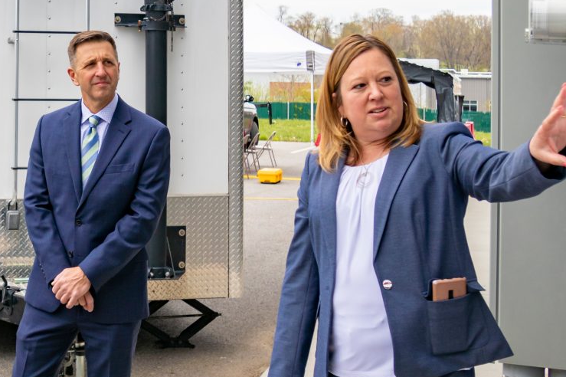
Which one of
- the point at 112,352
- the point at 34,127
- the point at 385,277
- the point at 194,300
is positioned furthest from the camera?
the point at 194,300

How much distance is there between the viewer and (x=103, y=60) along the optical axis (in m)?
4.14

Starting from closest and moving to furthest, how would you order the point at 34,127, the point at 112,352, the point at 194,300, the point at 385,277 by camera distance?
the point at 385,277 → the point at 112,352 → the point at 34,127 → the point at 194,300

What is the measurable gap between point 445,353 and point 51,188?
228cm

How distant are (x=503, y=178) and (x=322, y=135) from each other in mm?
665

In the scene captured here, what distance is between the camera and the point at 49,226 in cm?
406

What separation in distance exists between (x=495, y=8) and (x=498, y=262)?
115cm

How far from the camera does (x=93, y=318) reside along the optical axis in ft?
13.3

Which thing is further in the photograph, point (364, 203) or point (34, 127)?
point (34, 127)

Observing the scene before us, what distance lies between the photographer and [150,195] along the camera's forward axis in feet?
13.6

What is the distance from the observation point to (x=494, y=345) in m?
2.51

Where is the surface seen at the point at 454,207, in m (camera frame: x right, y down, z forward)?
(0.49, 0.05, 2.55)

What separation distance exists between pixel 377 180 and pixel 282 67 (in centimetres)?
1763

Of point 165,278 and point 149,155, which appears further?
point 165,278

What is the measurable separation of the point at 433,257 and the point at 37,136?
2.37m

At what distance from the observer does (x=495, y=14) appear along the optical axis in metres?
4.08

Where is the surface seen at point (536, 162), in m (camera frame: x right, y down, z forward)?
(0.64, -0.07, 2.26)

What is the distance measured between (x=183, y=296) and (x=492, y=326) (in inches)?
160

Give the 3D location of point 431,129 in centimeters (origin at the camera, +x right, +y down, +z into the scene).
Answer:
(44, -17, 266)

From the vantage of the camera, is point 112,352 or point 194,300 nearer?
point 112,352

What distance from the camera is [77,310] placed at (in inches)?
159

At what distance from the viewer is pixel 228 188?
6.37 m

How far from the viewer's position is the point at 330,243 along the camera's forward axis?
2.63 m
